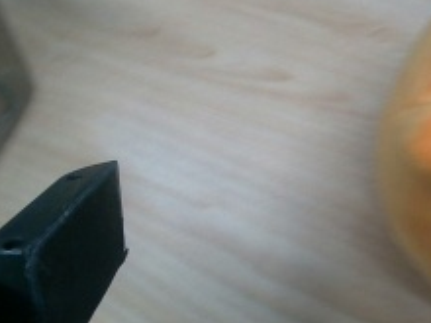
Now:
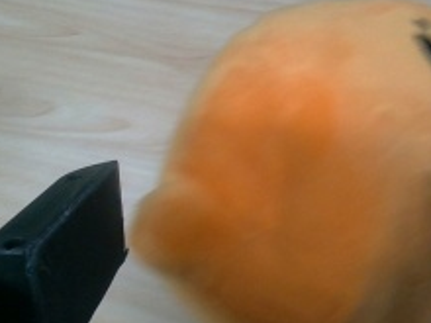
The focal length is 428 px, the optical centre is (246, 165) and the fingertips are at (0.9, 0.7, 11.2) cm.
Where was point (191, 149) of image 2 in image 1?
out of view
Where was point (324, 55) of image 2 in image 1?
out of view
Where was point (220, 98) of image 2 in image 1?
out of view
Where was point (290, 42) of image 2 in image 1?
out of view
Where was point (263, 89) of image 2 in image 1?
out of view
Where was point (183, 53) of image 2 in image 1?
[341, 18]
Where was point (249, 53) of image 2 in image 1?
out of view
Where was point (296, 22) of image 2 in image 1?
out of view
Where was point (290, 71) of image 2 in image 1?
out of view
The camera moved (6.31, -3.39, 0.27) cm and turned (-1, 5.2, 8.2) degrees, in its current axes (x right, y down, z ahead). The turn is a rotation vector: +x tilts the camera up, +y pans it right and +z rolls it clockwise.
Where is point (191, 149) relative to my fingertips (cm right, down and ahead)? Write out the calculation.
Same point in image 1: out of view, so can't triangulate
Estimated depth ≈ 11.4 cm
Right of the camera = (x - centre x) × depth / focal length = (191 - 246) × 11.4 / 428 = -1.5 cm
Down from the camera = (y - centre y) × depth / focal length = (149 - 165) × 11.4 / 428 = -0.4 cm
From the fingertips = (right, down, depth) - fingertips = (-1.5, -0.4, 11.4) - (0.9, 0.7, 11.2) = (-2.4, -1.1, 0.2) cm
Is that point where the fingertips would close? maybe
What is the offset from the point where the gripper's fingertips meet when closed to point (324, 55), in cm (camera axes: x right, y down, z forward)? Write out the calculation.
Same point in image 1: out of view, so can't triangulate
Estimated depth ≈ 12.2 cm
Right of the camera = (x - centre x) × depth / focal length = (324 - 246) × 12.2 / 428 = 2.2 cm
Down from the camera = (y - centre y) × depth / focal length = (55 - 165) × 12.2 / 428 = -3.1 cm
From the fingertips = (right, down, depth) - fingertips = (2.2, -3.1, 12.2) - (0.9, 0.7, 11.2) = (1.3, -3.8, 1.0) cm
Is that point where the fingertips would close? no
